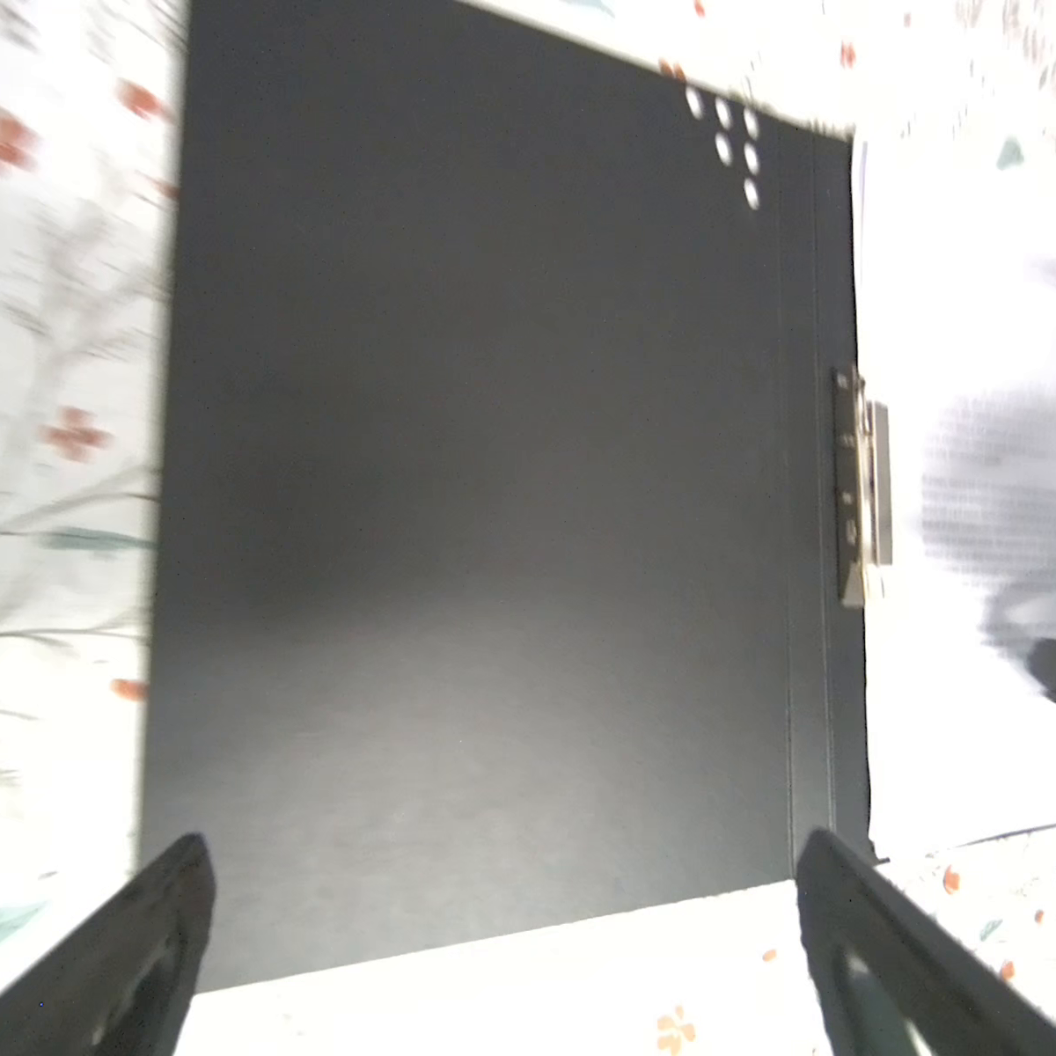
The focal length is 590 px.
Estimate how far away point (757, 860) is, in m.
0.234
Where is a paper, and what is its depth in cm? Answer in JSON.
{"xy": [992, 280], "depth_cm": 30.7}
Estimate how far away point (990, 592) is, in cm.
29.3
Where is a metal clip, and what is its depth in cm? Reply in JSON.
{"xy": [863, 415], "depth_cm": 27.0}
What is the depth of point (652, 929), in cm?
21.7
